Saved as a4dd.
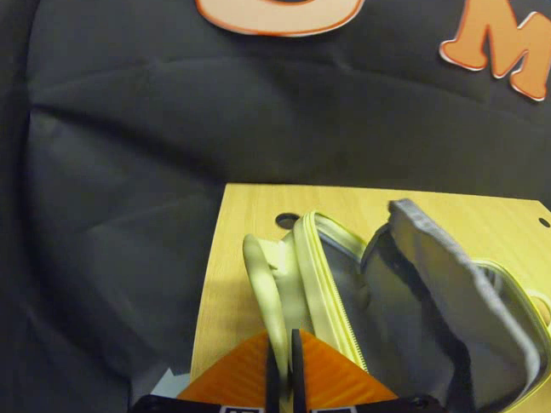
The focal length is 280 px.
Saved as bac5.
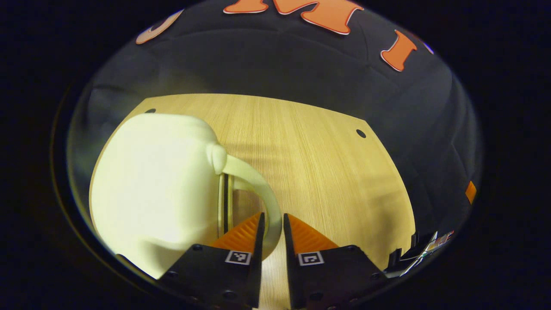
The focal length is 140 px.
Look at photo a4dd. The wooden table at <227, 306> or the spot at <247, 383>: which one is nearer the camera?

The spot at <247, 383>.

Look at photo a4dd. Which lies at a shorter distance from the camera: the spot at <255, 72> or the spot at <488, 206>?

The spot at <255, 72>.

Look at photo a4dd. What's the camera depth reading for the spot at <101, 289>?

568 mm.

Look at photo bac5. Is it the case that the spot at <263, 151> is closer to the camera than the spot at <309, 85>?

Yes.

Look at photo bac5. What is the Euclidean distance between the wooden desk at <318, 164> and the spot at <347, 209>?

166 mm.

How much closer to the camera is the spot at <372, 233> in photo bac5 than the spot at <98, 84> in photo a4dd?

139 mm.

